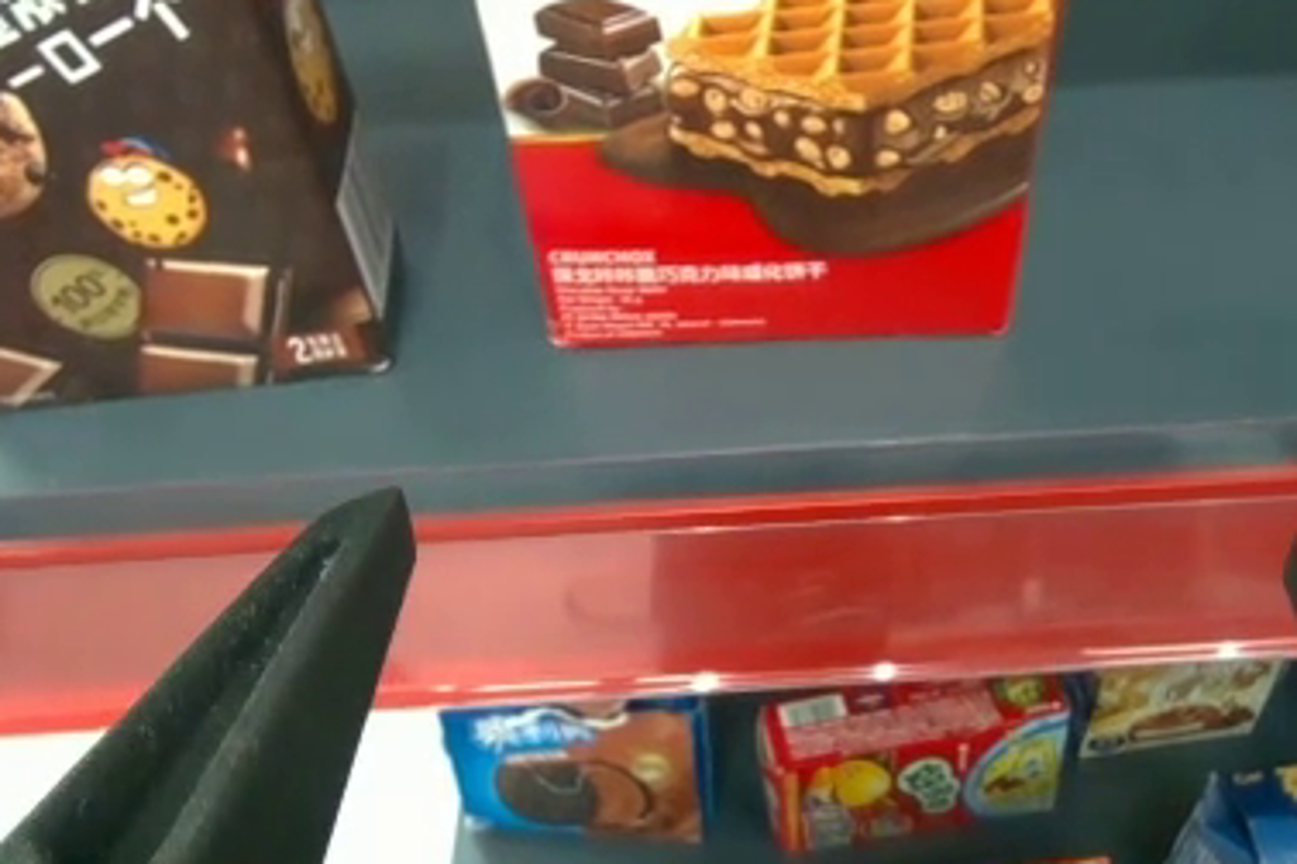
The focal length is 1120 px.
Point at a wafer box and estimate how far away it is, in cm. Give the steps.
Position in the image: (772, 118)
Edge pixels: (514, 158), (1033, 158)
Apparent size = 1033 - 514 = 519 px
Actual size ~ 8.8 cm
Depth = focal length * actual size / apparent size = 1120 * 8.8 / 519 = 19.0 cm
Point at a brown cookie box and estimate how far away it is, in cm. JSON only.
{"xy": [29, 84], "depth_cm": 17.3}
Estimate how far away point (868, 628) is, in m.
0.209
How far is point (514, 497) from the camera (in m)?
0.205
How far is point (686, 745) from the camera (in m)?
0.508
